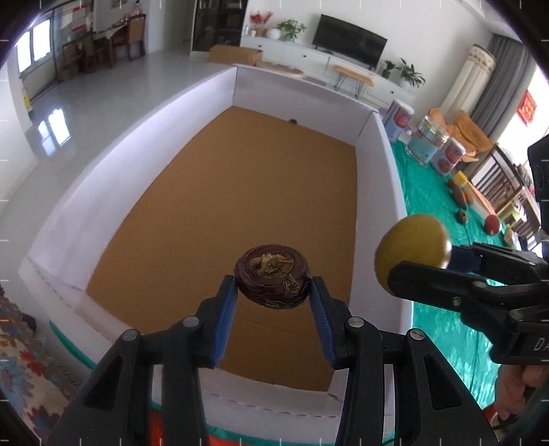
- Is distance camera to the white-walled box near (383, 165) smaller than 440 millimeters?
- Yes
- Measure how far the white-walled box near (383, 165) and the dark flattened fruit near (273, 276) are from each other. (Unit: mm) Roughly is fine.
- About 227 millimeters
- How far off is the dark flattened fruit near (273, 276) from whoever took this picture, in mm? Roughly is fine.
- About 112 millimeters
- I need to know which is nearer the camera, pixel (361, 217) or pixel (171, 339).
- Pixel (171, 339)
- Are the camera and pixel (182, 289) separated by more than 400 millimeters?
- No
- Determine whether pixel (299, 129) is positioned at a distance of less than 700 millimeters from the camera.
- Yes
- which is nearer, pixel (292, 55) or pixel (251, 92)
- Pixel (251, 92)
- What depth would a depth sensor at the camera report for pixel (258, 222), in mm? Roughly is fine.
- About 259 millimeters
